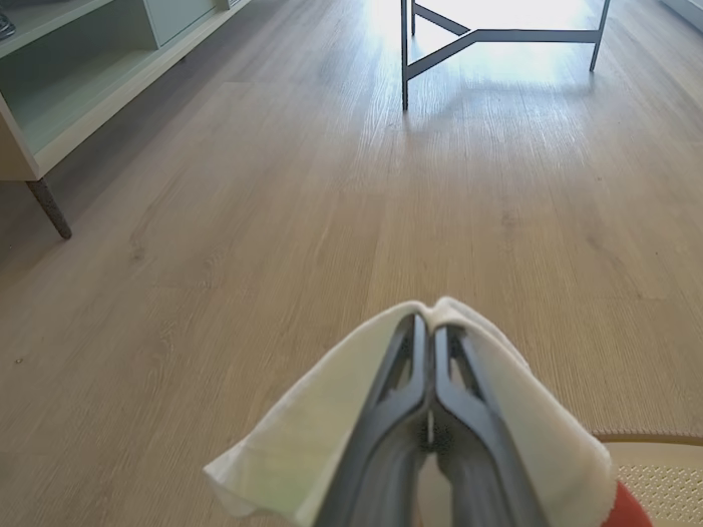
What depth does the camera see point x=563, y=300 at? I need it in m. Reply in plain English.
Roughly 0.794 m.
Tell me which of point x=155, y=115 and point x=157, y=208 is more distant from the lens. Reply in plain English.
I think point x=155, y=115.
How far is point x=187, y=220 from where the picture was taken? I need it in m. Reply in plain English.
The camera is 1.089 m from point x=187, y=220.
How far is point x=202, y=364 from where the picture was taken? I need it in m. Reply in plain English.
Roughly 0.798 m.
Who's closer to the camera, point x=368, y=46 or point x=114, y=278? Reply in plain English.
Looks like point x=114, y=278.
